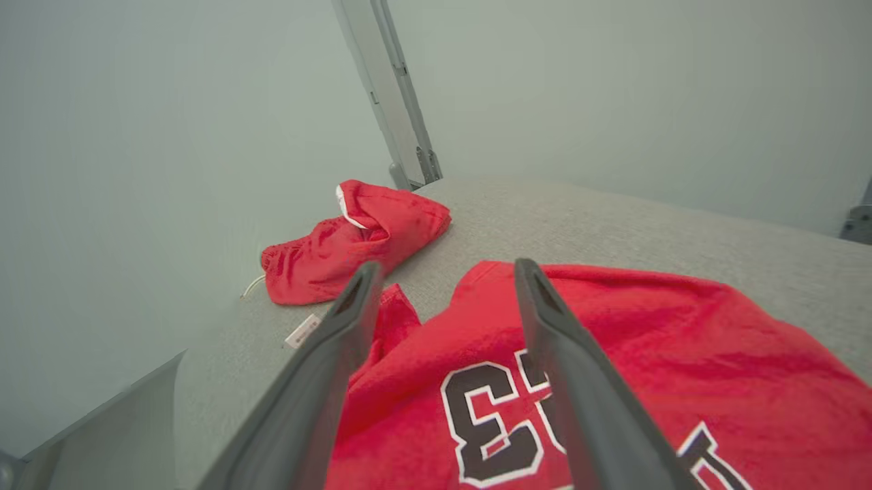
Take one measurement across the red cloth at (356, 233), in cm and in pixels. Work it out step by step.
Real span: about 20.5 cm
Endpoints: (270, 297), (412, 193)
Span in pixels = sqrt((412 - 270)^2 + (297 - 193)^2) = 176 px
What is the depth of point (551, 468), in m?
0.150
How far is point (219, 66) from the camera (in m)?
0.754
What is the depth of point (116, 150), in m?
0.690
